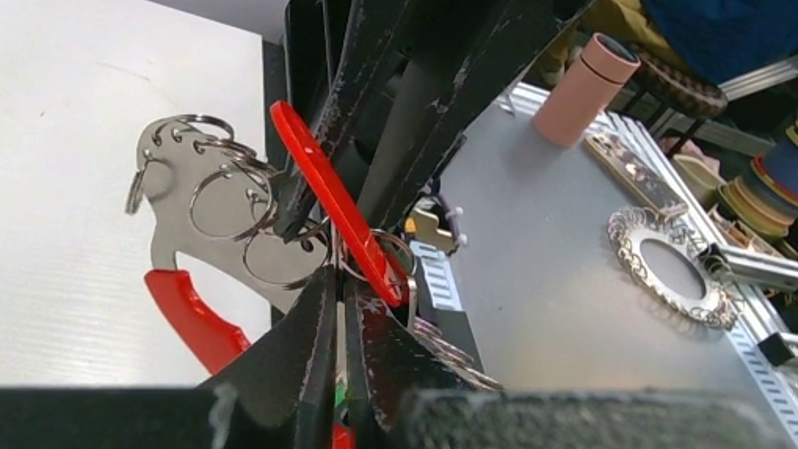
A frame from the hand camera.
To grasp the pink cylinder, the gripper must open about 6.3 cm.
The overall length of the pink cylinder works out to 13.5 cm.
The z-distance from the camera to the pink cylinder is 71.7 cm.
